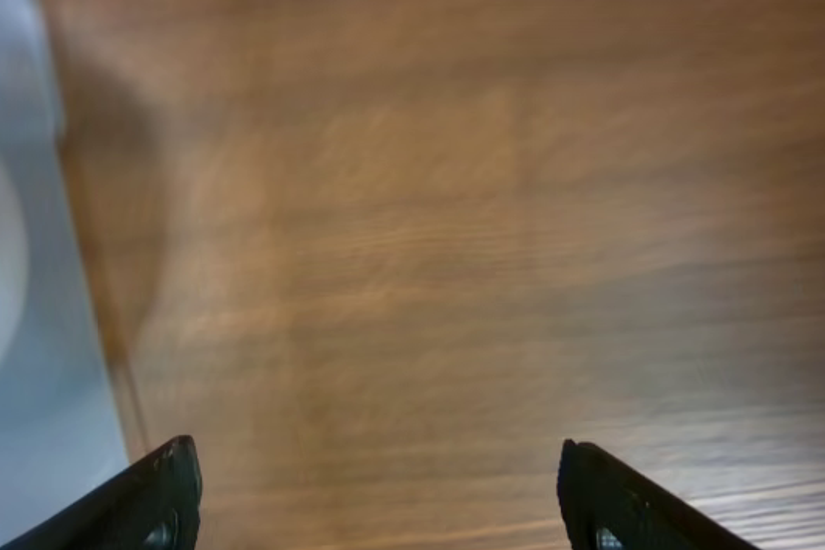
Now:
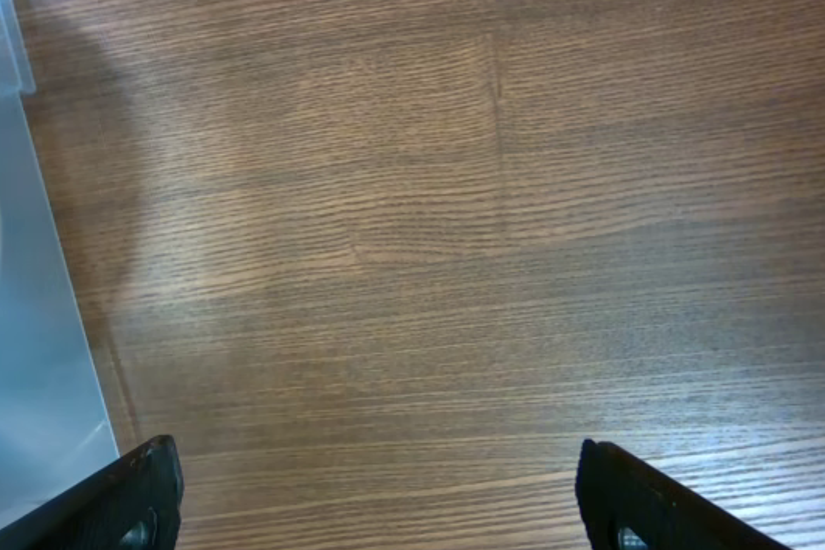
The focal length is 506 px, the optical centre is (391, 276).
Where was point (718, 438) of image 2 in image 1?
[745, 480]
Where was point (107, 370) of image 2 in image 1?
[127, 410]
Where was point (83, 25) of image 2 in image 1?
[116, 69]
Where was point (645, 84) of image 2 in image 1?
[664, 131]
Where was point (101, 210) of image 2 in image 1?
[127, 248]
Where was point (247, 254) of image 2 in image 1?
[272, 293]
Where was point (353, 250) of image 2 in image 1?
[379, 290]
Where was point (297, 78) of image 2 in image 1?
[326, 122]
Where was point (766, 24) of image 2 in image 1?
[778, 75]
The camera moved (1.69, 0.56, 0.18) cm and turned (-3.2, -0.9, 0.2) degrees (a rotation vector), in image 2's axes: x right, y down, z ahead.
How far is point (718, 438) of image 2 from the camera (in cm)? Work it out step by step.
Match in image 1: (745, 480)
Lens distortion: small
With the camera's turn undone = (745, 480) rotated by (3.2, 0.9, -0.2) degrees = (750, 449)
Shift in x = 750 - 718 = 32 px
Pixels from centre = 750 - 391 = 359 px
Depth = (focal length · move right - pixels from centre · move ahead) / shift = (506 · 1.69 - 359 · 0.18) / 32 = (855.14 - 64.62) / 32 = 790.52 / 32 = 24.7 cm
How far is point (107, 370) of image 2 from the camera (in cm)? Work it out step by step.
Match in image 1: (127, 410)
Lens distortion: small
With the camera's turn undone = (127, 410) rotated by (3.2, 0.9, -0.2) degrees = (141, 380)
Shift in x = 141 - 107 = 34 px
Pixels from centre = 141 - 391 = -250 px
Depth = (focal length · move right - pixels from centre · move ahead) / shift = (506 · 1.69 - (-250) · 0.18) / 34 = (855.14 - (-45)) / 34 = 900.14 / 34 = 26.5 cm
